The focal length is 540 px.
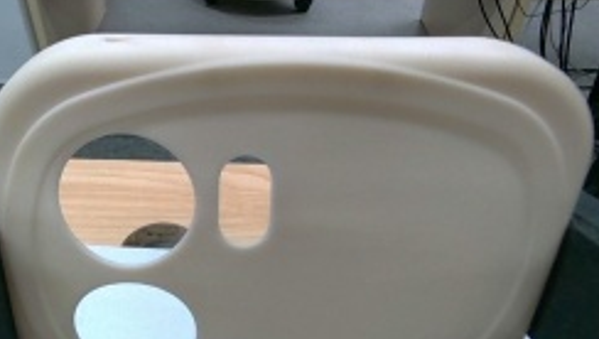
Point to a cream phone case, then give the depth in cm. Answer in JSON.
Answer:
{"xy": [313, 239], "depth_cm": 7.7}

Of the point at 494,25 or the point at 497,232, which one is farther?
the point at 494,25

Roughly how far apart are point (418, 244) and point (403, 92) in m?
0.023

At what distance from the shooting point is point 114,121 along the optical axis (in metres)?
0.067

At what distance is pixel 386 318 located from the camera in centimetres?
8.3

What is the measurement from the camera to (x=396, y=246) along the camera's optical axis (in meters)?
0.079

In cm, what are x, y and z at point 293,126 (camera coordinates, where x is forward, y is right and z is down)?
(7.0, -0.1, -0.6)

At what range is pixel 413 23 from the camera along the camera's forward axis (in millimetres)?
1946

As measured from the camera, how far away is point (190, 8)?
1.949 metres

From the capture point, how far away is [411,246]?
0.079 meters

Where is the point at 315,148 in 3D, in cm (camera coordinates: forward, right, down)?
(7.2, 0.2, -0.3)

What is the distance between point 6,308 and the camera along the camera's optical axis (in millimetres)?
75

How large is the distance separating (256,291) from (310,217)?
0.014m

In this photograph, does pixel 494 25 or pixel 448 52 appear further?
pixel 494 25

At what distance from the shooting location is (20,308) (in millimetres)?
76

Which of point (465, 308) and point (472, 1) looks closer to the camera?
point (465, 308)
